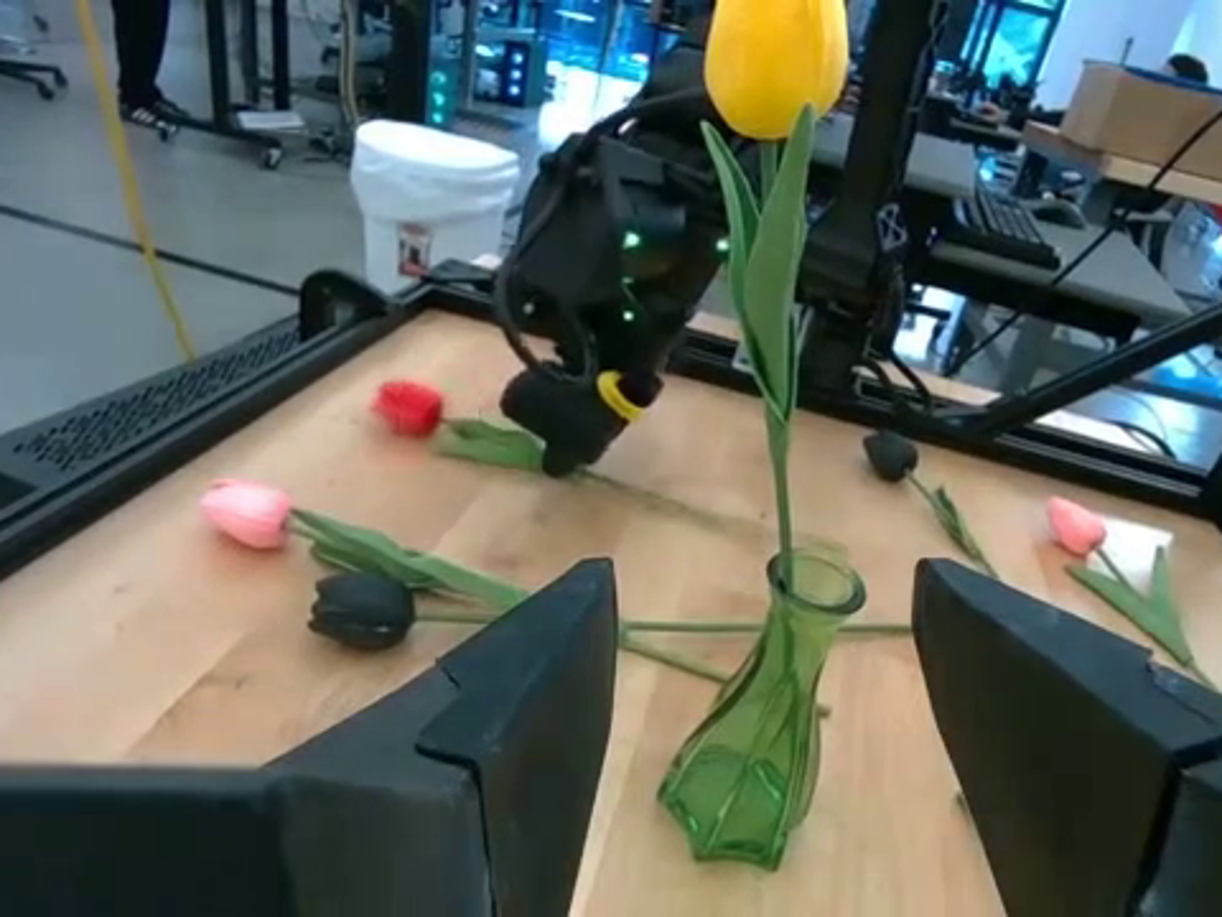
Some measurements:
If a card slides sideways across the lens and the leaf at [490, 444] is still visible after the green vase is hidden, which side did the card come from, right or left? right
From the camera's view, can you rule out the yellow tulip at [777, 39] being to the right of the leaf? no
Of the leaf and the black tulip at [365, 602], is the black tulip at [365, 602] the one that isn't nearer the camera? no
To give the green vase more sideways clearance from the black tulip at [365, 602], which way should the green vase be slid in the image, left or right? right
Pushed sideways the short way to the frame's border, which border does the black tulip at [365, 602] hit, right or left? left
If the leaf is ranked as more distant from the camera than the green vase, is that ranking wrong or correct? correct
